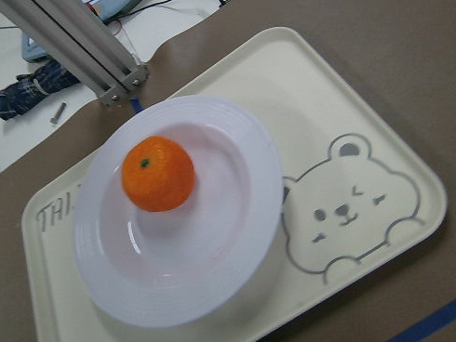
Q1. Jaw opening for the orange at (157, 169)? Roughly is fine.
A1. 7 centimeters

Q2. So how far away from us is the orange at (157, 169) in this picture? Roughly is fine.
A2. 39 centimeters

